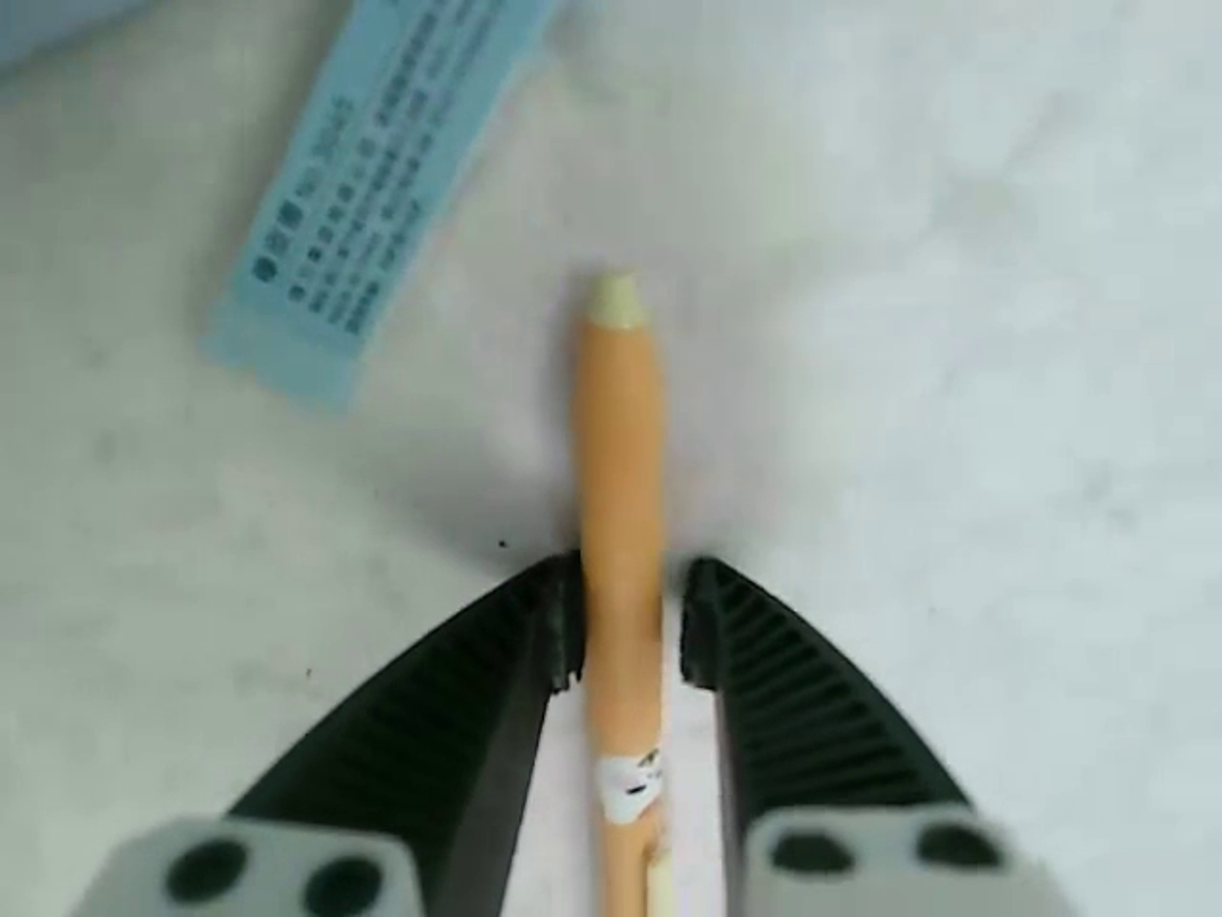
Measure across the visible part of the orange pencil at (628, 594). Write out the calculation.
Actual size ≈ 1.2 cm
Edge pixels: (584, 596), (662, 594)
Size in pixels = √((662 - 584)² + (596 - 594)²) = 78 px
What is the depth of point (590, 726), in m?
0.142
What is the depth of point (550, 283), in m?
0.110
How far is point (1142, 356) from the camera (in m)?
0.108
